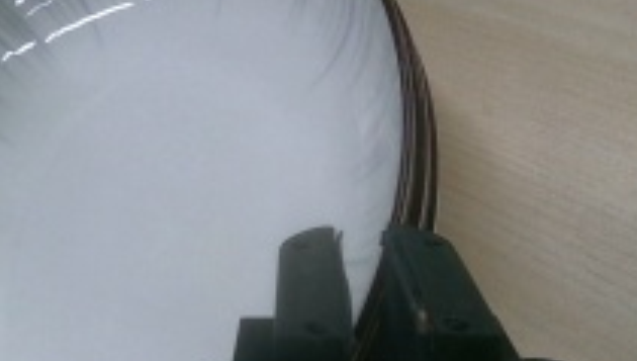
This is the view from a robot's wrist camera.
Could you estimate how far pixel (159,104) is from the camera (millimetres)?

201

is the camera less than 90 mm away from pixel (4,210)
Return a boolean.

False

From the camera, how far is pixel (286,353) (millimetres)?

73

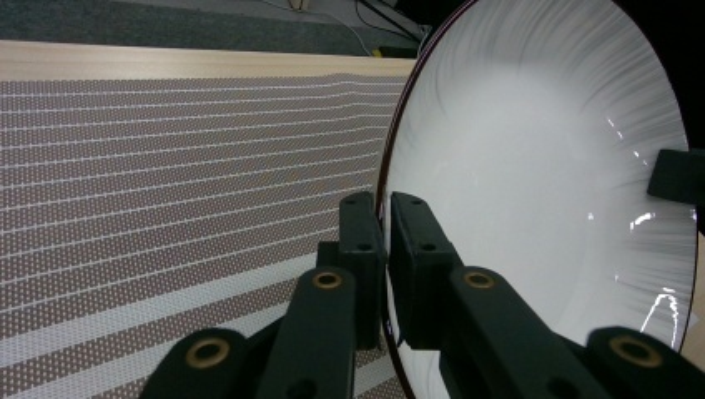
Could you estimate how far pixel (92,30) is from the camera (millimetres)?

1141

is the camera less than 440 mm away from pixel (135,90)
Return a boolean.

True

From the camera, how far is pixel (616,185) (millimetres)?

180

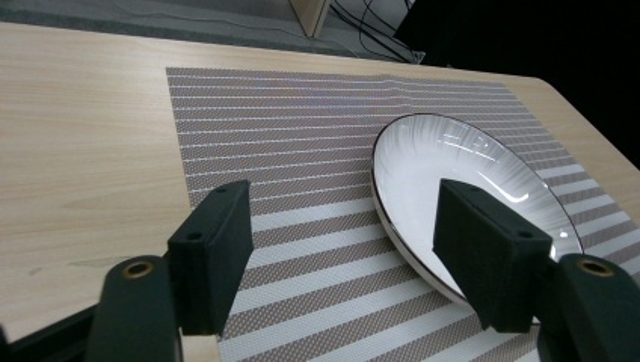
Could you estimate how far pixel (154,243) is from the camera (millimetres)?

187

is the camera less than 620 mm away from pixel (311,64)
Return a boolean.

True

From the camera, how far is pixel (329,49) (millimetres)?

1728

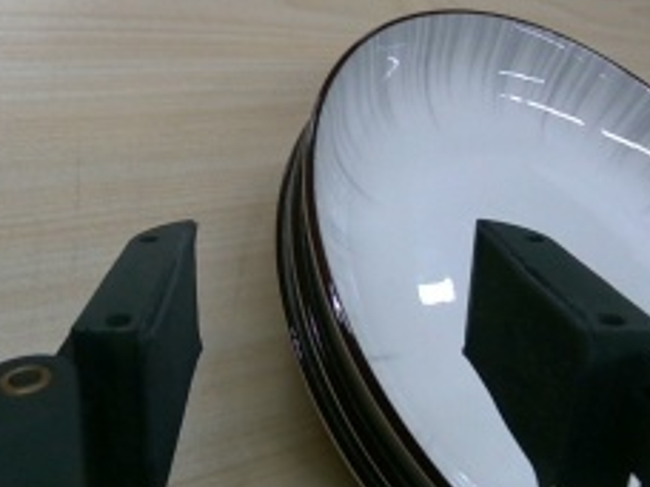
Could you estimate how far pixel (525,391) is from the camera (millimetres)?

87

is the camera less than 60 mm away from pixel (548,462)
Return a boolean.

False

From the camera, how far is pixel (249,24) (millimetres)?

229

